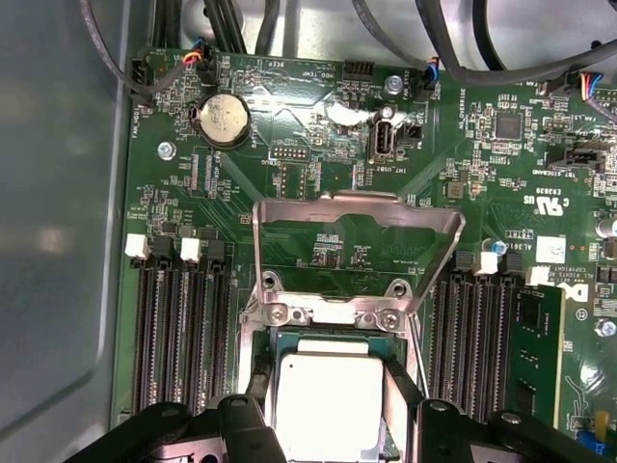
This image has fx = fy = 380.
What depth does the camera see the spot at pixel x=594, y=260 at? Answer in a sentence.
It's roughly 6.6 inches from the lens.
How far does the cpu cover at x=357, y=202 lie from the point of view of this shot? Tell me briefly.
Estimated at 6.4 inches.
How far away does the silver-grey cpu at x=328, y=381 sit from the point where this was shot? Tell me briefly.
Depth: 5.8 inches.
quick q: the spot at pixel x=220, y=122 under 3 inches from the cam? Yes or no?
No.
